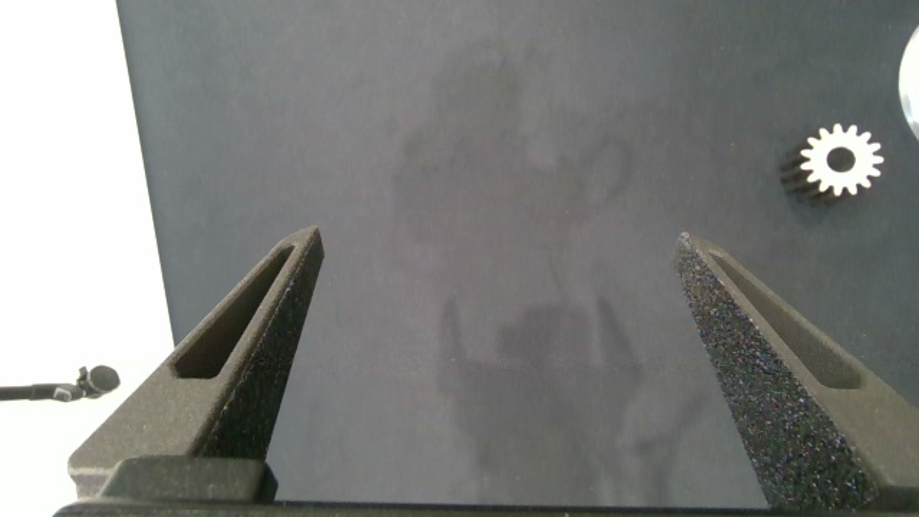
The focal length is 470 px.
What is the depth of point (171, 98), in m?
0.37
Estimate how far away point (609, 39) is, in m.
0.32
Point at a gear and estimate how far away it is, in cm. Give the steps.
Location: (843, 142)
Edges: (837, 197), (843, 131)
Apparent size = sqrt((843 - 837)^2 + (197 - 131)^2) = 66 px
Actual size: about 3.9 cm
Distance from the camera = focal length * actual size / apparent size = 470 * 3.9 / 66 = 27.8 cm
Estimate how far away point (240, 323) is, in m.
0.09
